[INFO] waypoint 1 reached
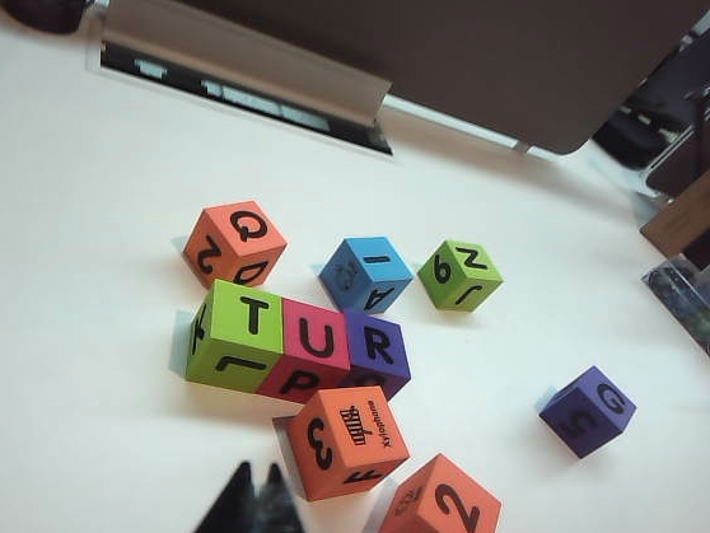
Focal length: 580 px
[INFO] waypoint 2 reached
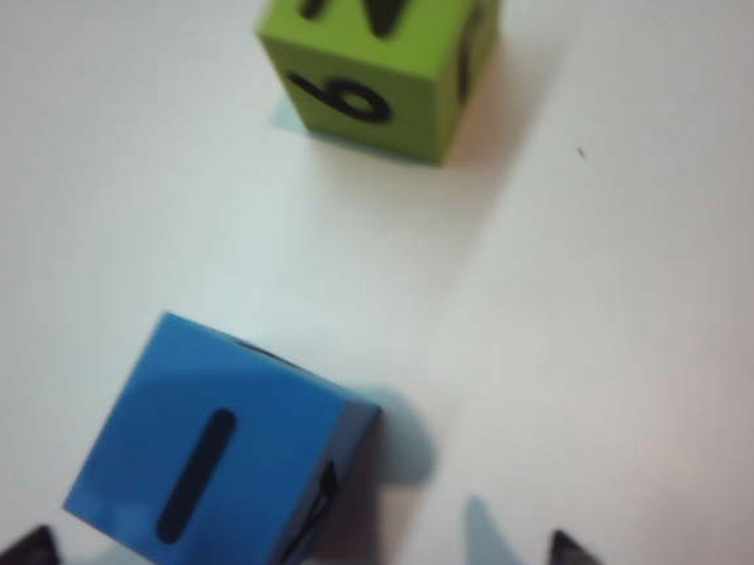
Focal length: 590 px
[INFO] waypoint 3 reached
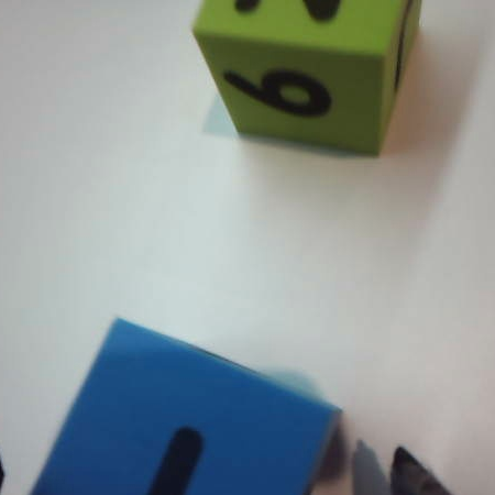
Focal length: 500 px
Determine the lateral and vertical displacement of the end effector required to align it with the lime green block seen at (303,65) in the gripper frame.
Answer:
Right by 2.4 centimetres; up by 6.2 centimetres.
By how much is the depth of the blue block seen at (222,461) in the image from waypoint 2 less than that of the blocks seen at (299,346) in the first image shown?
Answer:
25.2 centimetres.
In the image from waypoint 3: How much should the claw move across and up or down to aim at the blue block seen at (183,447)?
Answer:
Left by 0.2 centimetres; up by 0.1 centimetres.
